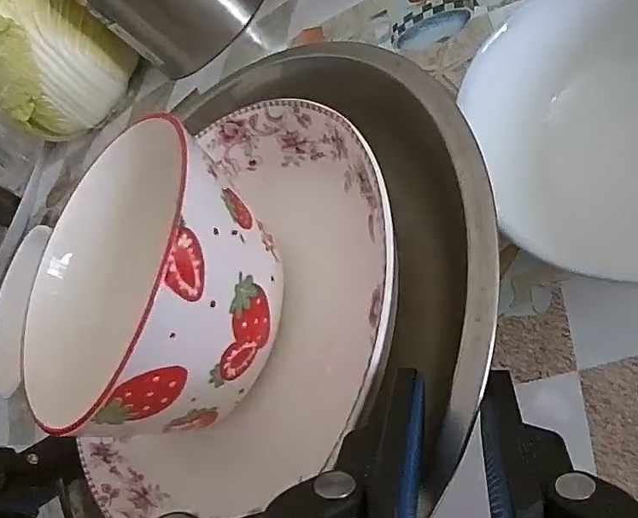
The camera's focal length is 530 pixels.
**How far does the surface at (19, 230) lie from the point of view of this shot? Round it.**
22in.

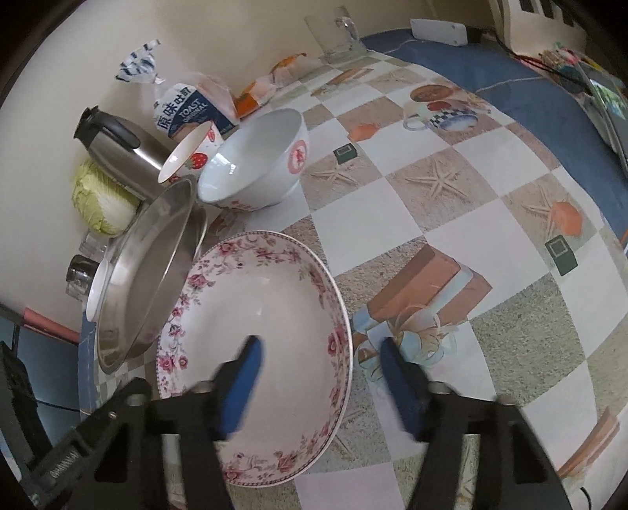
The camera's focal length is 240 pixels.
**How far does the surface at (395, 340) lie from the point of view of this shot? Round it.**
5in.

